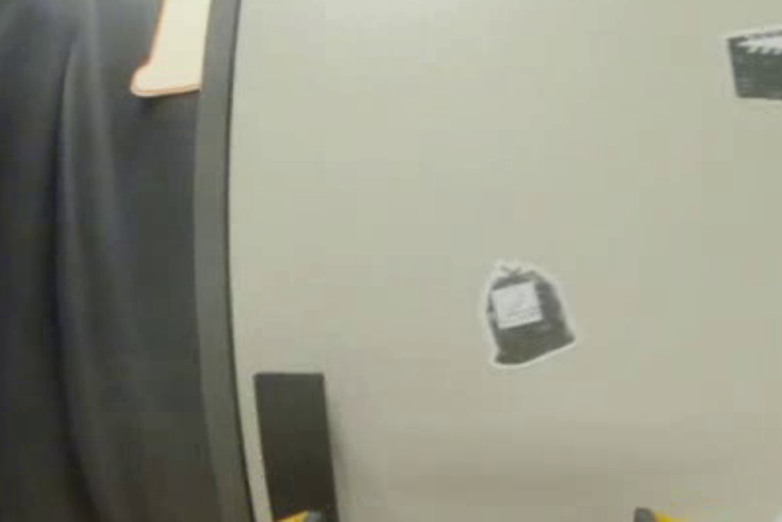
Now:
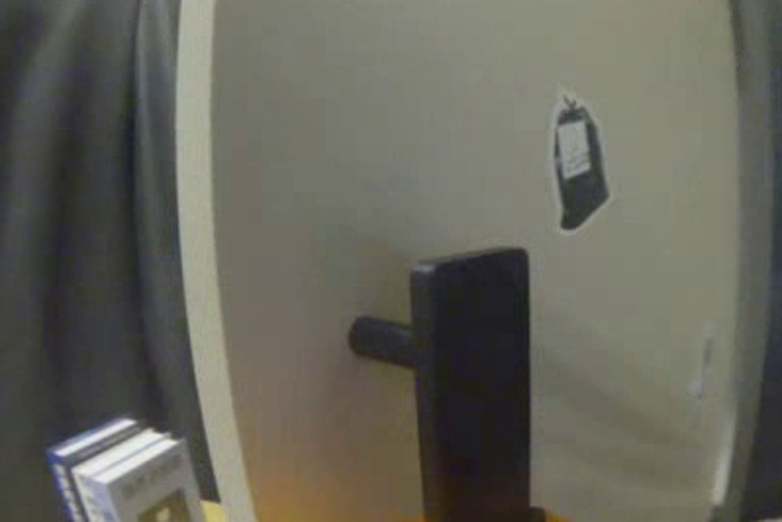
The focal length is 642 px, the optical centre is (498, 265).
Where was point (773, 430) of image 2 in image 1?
out of view
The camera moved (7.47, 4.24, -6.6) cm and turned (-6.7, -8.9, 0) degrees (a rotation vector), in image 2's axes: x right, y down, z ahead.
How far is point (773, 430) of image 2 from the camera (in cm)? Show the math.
Match in image 1: out of view, so can't triangulate
Depth: about 83.5 cm
